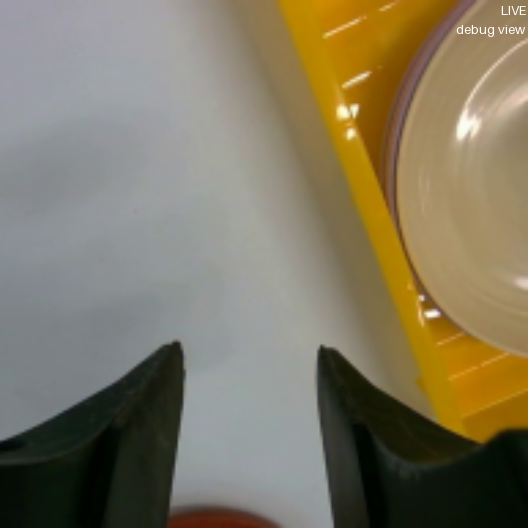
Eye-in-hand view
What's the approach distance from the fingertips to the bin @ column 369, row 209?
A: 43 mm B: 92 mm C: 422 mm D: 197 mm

B

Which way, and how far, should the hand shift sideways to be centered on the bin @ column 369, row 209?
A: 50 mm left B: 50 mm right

B

